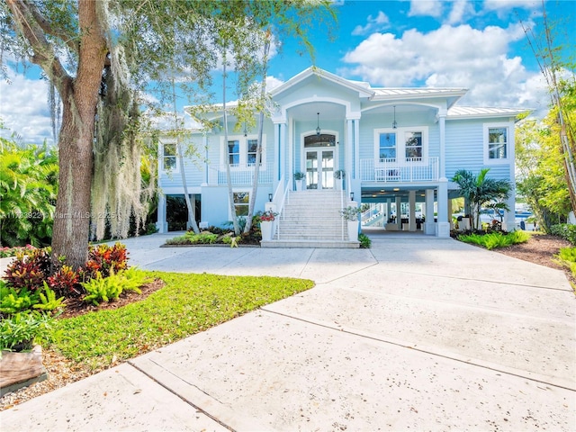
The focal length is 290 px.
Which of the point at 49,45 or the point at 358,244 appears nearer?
the point at 49,45

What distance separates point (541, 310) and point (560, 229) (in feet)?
37.1

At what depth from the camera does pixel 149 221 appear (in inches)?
600

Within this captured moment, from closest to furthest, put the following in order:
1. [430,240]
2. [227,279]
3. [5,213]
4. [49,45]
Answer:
[49,45] < [227,279] < [5,213] < [430,240]

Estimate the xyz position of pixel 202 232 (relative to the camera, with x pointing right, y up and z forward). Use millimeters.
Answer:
(-3517, -681, 11883)

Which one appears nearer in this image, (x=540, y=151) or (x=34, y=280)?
(x=34, y=280)

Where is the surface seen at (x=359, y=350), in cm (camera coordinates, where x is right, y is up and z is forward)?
(64, -120, 259)

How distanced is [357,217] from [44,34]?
8.24 meters

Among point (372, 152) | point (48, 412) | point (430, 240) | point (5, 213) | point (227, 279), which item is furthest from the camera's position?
point (372, 152)

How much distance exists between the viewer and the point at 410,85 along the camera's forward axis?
1454cm

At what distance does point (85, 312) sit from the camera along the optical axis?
3.54 meters

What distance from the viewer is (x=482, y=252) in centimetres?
812

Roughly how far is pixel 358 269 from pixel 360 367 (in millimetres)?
3691

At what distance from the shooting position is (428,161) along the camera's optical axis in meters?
12.8

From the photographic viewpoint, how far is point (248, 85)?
6199mm

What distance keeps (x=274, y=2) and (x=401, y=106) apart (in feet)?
32.8

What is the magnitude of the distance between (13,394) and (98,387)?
581 mm

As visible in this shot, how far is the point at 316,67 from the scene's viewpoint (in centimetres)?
579

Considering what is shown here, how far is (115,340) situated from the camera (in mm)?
2756

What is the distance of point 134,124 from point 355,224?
6702 millimetres

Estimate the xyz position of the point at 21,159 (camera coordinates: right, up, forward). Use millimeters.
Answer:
(-8362, 1763, 9102)

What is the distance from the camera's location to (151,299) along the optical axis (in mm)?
3982

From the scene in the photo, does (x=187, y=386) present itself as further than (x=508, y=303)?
No
